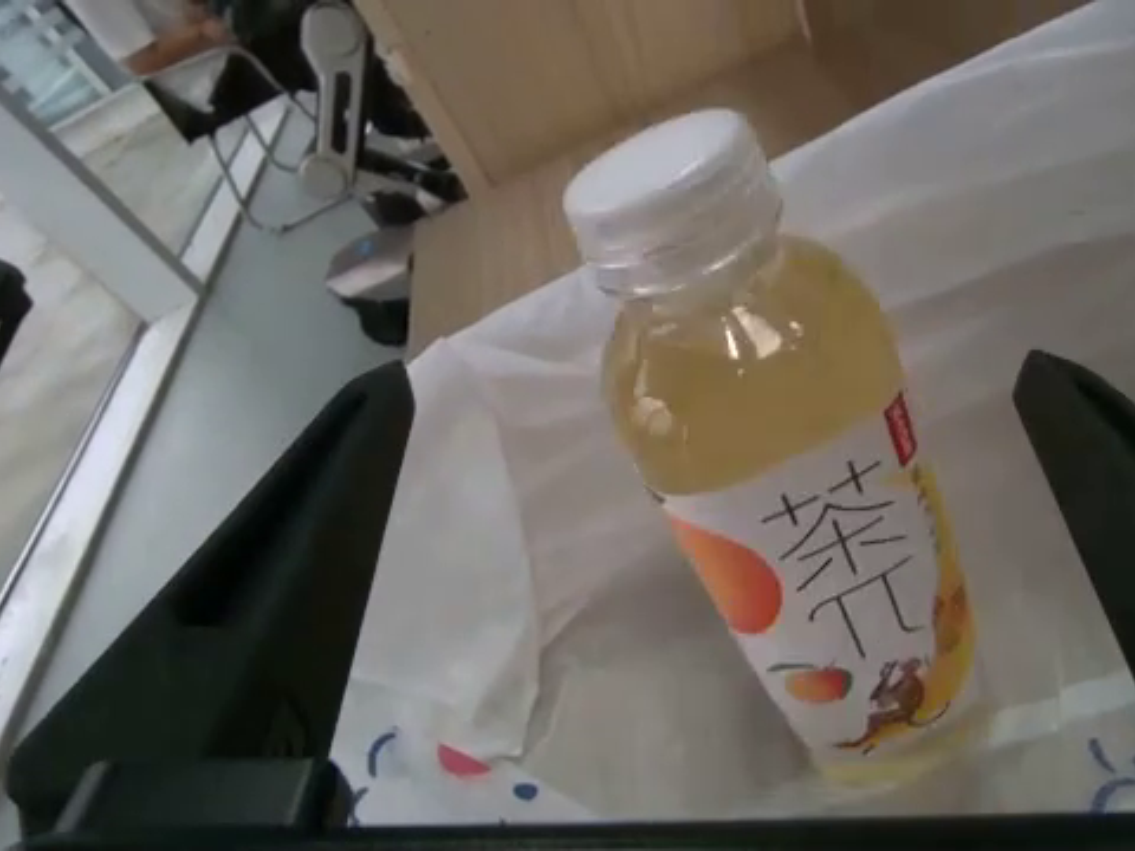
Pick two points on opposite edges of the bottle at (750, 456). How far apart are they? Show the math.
True size ~ 5.4 cm
Opposite edges: (662, 505), (902, 372)
Size in the image = sqrt((902 - 662)**2 + (505 - 372)**2) = 274 px
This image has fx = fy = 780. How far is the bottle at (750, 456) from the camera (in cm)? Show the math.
Depth = focal length * true size / size in the image = 780 * 5.4 / 274 = 15.4 cm
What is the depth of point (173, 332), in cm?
241.0
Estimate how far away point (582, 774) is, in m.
0.26
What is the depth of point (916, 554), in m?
0.17
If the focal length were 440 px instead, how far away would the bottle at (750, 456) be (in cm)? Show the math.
Depth = focal length * true size / size in the image = 440 * 5.4 / 274 = 8.7 cm
